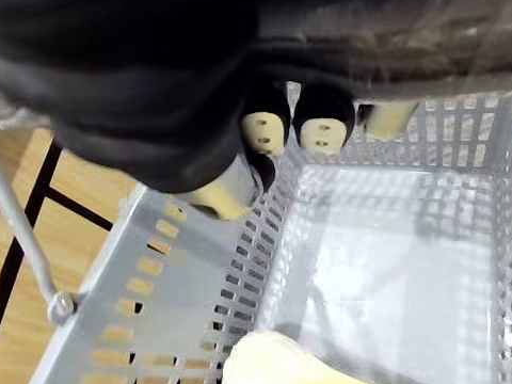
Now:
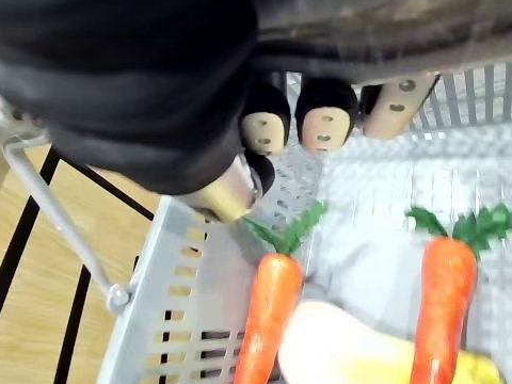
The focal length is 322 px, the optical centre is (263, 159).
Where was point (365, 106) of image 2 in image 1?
on the gripper
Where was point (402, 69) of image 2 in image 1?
on the gripper
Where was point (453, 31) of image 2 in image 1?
on the gripper
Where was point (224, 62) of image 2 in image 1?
on the gripper
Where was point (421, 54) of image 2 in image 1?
on the gripper
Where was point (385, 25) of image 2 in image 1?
on the gripper
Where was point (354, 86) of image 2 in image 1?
on the gripper
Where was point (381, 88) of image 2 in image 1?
on the gripper
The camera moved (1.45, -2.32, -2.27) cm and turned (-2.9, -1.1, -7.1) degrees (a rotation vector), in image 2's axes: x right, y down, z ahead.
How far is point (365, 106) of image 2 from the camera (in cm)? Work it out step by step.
Same point in image 1: it moves with the camera, so can't triangulate
Depth ≈ 10.2 cm
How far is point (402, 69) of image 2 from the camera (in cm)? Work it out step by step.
Same point in image 1: it moves with the camera, so can't triangulate
Depth ≈ 7.3 cm
